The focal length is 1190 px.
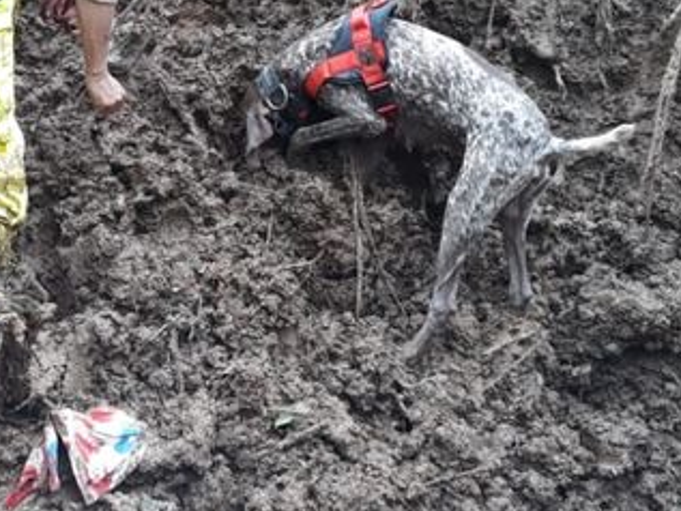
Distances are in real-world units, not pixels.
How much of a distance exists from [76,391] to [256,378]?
59 cm

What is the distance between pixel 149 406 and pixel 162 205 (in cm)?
86

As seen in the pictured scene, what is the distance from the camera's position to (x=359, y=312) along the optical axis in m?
4.50

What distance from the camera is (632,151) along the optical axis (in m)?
4.92

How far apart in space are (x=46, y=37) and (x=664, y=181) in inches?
101

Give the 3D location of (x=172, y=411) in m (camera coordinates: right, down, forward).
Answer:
(-0.53, 0.49, 3.79)

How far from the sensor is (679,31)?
476 cm

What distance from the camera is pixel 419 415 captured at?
409 centimetres

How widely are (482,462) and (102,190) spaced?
163cm

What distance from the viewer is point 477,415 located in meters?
4.16

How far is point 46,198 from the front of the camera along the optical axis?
14.1 feet

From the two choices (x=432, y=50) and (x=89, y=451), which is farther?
(x=432, y=50)

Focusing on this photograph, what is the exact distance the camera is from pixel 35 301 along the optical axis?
3.99m

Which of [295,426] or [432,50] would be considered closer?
[295,426]

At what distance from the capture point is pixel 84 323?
3.94 meters

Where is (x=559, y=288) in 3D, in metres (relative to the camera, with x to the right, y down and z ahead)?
(0.84, 0.12, 4.66)

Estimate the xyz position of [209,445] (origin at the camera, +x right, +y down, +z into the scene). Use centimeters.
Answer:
(-41, 59, 373)

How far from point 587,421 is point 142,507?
1.68 metres

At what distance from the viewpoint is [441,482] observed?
3.88 metres

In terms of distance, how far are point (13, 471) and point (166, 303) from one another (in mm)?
789
